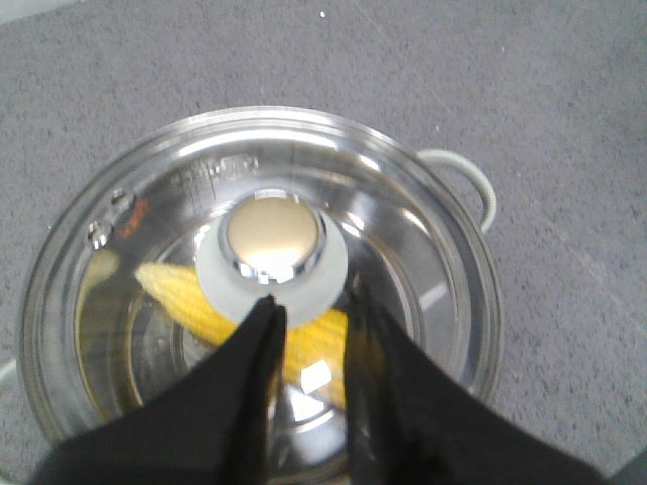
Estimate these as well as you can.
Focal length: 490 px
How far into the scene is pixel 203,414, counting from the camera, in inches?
2.7 in.
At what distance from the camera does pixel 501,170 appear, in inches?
18.9 in.
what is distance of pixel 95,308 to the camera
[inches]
10.5 in.
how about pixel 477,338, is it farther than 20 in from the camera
No.
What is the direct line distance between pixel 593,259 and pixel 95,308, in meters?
0.397 m.
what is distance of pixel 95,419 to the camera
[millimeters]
236 mm.
